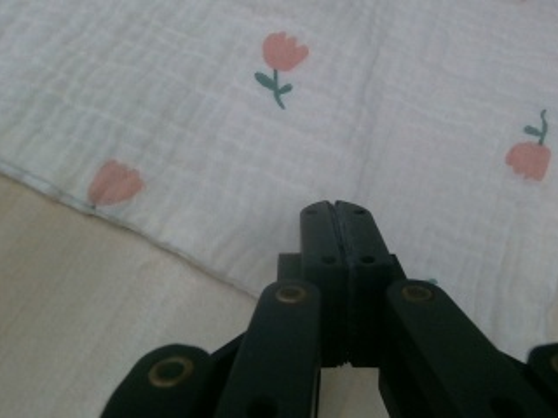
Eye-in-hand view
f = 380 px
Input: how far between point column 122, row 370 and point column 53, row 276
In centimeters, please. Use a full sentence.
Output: In the real scene, point column 122, row 370 and point column 53, row 276 are separated by 3.3 centimeters, point to point.
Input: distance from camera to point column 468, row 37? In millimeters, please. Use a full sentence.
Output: The camera is separated from point column 468, row 37 by 150 millimeters.
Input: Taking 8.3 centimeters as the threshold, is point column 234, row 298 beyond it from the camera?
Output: yes
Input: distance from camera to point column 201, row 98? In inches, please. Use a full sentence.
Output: The estimated depth of point column 201, row 98 from the camera is 5.2 inches.
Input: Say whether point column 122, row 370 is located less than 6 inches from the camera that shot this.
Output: yes
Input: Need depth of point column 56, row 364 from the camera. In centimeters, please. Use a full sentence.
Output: Point column 56, row 364 lies at roughly 10.2 centimeters from the camera.
